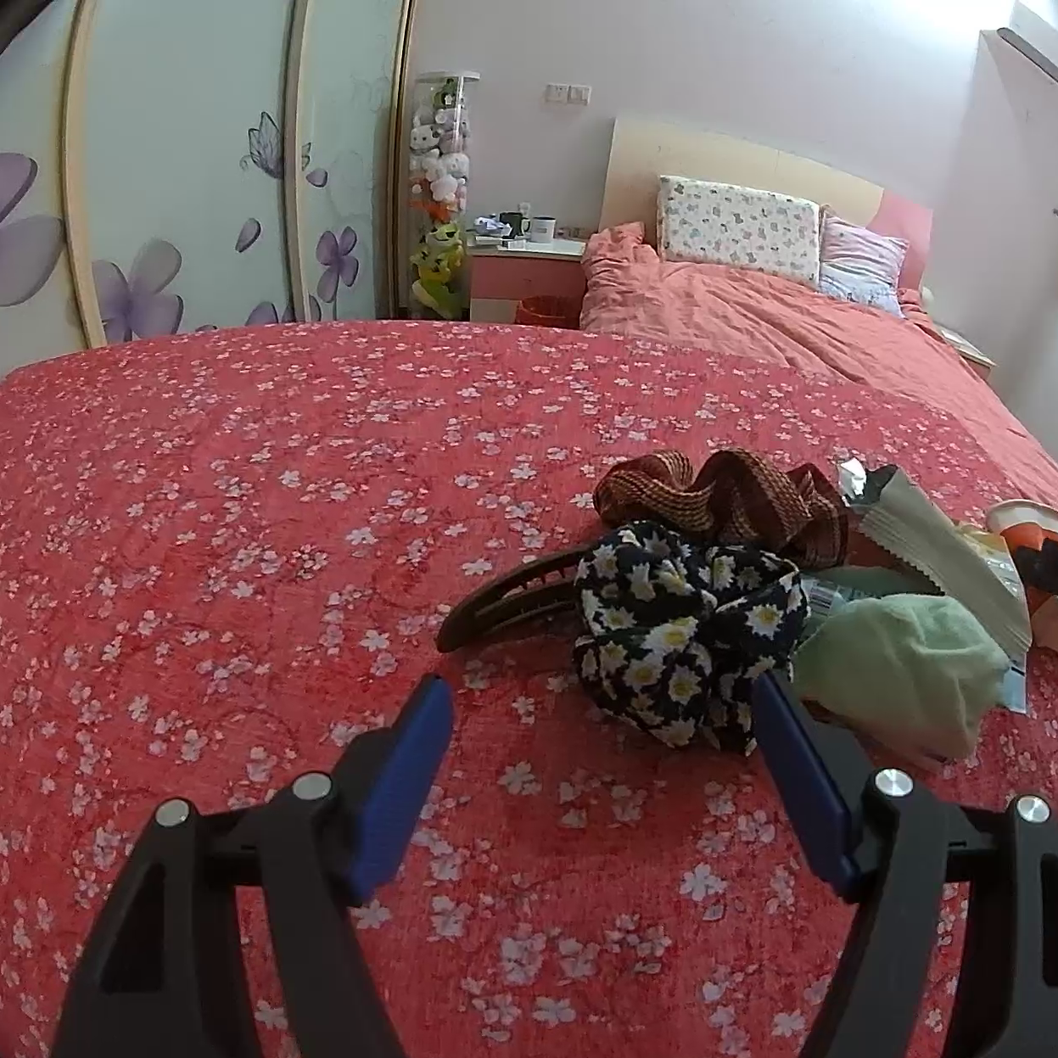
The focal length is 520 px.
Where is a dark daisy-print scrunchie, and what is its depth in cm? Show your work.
Pixel: (685, 622)
Edges: (580, 613), (789, 666)
Apparent span = √((789 - 580)² + (666 - 613)²) = 216 px
Real span ≈ 5.7 cm
Depth = focal length × real span / apparent span = 520 × 5.7 / 216 = 13.7 cm
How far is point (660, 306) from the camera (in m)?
1.191
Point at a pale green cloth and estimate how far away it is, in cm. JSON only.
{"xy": [906, 668], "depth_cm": 13.6}
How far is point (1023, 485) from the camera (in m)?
0.920
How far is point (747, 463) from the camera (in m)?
0.158
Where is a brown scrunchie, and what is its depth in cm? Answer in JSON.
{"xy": [736, 500], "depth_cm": 16.1}
